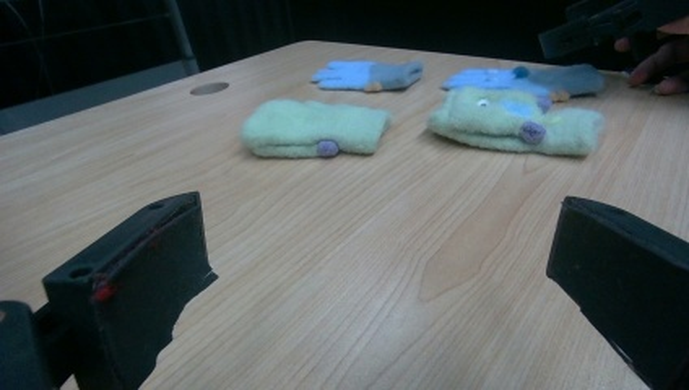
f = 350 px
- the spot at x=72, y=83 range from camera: 1.300 m
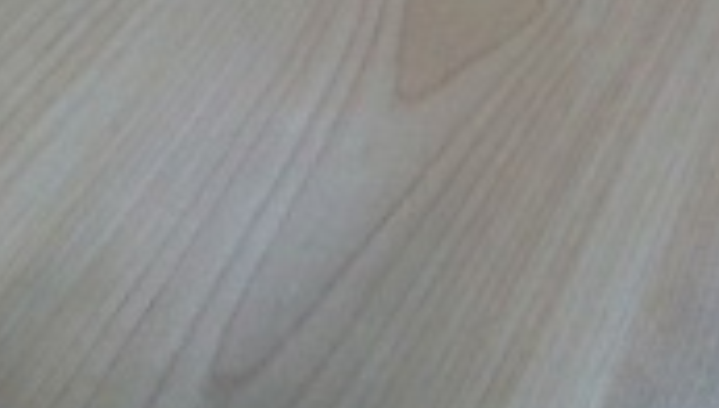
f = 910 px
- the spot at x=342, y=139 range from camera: 0.150 m
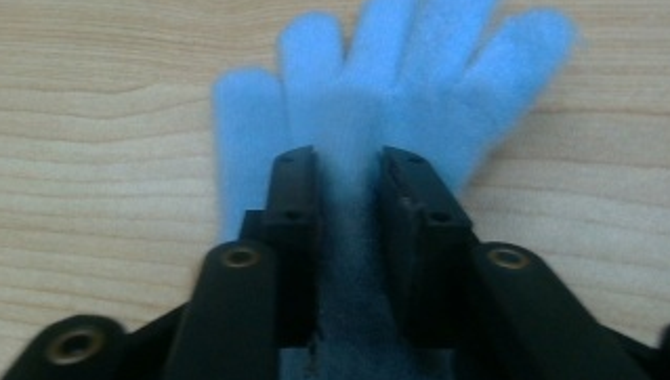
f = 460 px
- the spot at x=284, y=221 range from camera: 0.075 m
